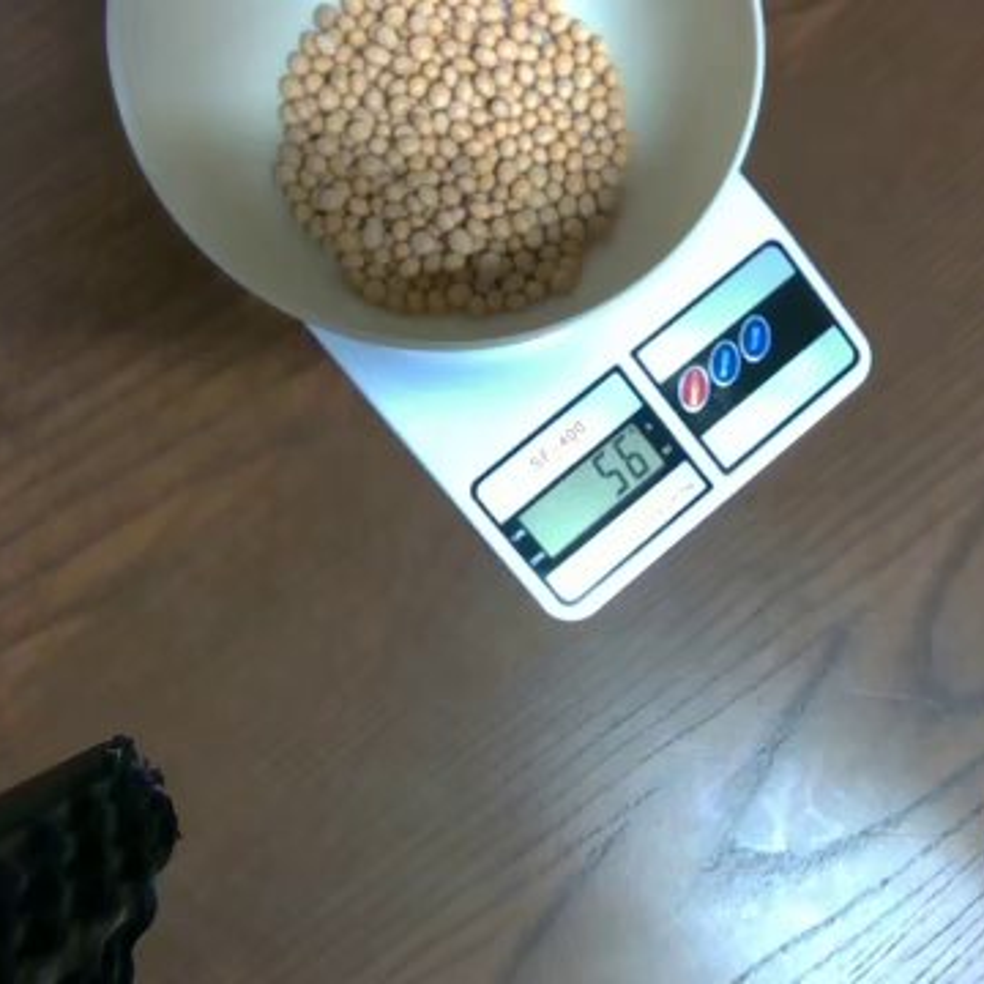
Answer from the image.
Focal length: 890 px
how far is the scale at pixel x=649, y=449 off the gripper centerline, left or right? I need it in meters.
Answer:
Right 0.021 meters.
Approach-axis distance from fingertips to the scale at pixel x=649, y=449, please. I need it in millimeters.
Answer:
216 millimeters.
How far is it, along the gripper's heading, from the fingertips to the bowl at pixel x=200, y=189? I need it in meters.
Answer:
0.178 meters.
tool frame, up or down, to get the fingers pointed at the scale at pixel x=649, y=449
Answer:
Down.
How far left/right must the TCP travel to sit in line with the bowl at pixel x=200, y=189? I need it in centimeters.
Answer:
Left 10.4 centimeters.
